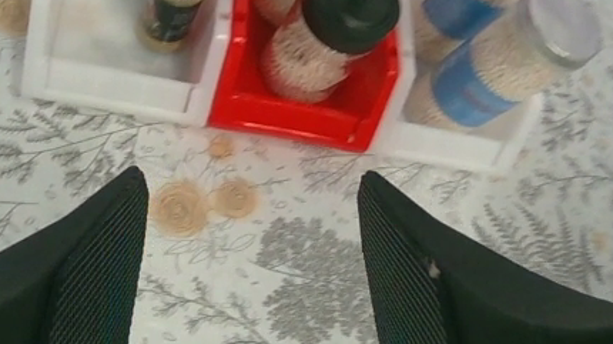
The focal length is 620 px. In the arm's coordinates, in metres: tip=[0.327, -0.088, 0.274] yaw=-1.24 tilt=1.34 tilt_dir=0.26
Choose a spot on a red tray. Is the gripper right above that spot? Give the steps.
Red tray: at (334, 123)
Where the gripper would land: (127, 318)
Error right in the picture: about 0.126 m
Error up in the picture: about 0.131 m
Picture right, in the arm's axes = (cos(yaw), sin(yaw)) = (cos(-1.24), sin(-1.24)) = (0.325, -0.946)
Picture up, in the arm's axes = (-sin(yaw), cos(yaw)) = (0.946, 0.325)
Move = error right * picture right + error up * picture up = 0.126 * (0.325, -0.946) + 0.131 * (0.946, 0.325) = (0.165, -0.077) m
New position = tip + move = (0.327, -0.088) + (0.165, -0.077) = (0.492, -0.165) m
Distance to move = sqrt(0.165^2 + (-0.077)^2) = 0.182 m
Lined up (within 0.02 m)? 0.182 >= 0.02, so no
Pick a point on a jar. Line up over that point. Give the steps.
Jar: at (539, 42)
Where the gripper would land: (127, 318)
Error right in the picture: about 0.217 m
Error up in the picture: about 0.153 m
Picture right, in the arm's axes = (cos(yaw), sin(yaw)) = (cos(-1.24), sin(-1.24)) = (0.325, -0.946)
Picture up, in the arm's axes = (-sin(yaw), cos(yaw)) = (0.946, 0.325)
Move = error right * picture right + error up * picture up = 0.217 * (0.325, -0.946) + 0.153 * (0.946, 0.325) = (0.215, -0.156) m
New position = tip + move = (0.327, -0.088) + (0.215, -0.156) = (0.542, -0.244) m
Distance to move = sqrt(0.215^2 + (-0.156)^2) = 0.266 m
Already lined up (within 0.02 m)? 0.266 >= 0.02, so no
